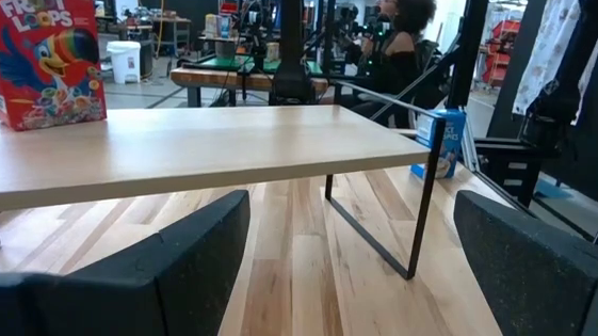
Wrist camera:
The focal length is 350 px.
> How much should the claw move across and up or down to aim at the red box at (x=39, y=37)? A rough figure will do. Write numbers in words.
left: two hundred forty millimetres and up: forty-four millimetres
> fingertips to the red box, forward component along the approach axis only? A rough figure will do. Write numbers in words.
one hundred ninety millimetres
